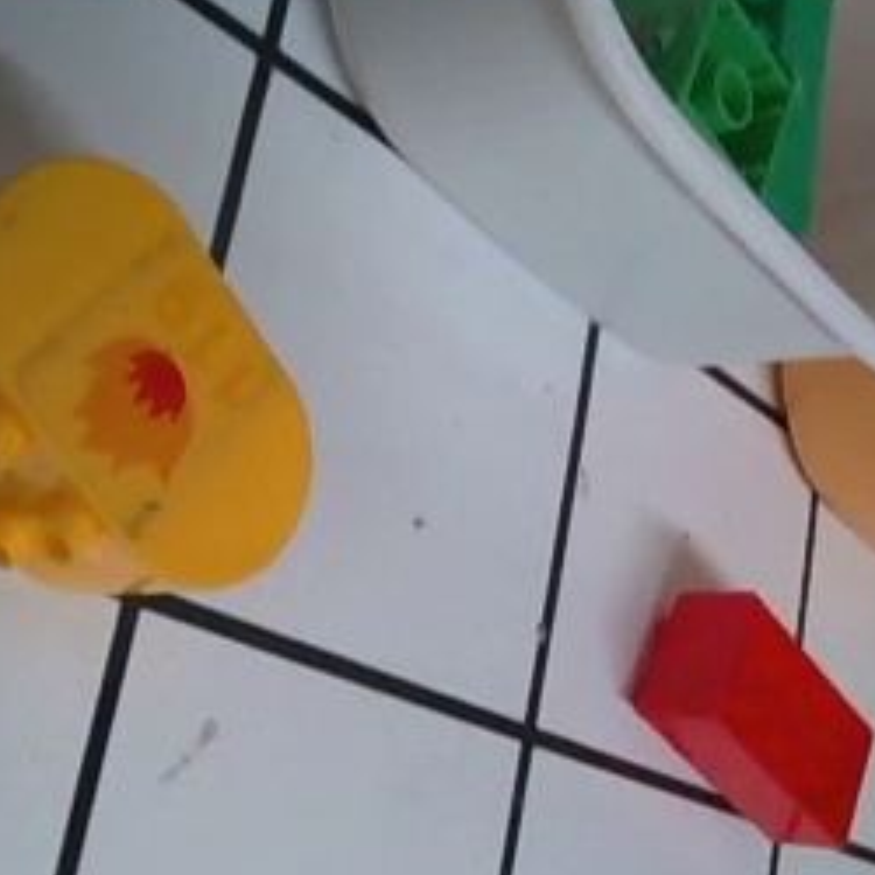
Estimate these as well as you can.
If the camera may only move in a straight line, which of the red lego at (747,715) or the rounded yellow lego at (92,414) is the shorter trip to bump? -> the rounded yellow lego
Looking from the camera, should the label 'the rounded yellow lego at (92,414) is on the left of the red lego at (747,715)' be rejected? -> no
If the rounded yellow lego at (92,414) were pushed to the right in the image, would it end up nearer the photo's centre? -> yes
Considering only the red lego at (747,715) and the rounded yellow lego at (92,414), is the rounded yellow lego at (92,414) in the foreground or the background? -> the foreground
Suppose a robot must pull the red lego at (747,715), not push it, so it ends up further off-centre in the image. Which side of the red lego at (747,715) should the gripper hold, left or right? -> right
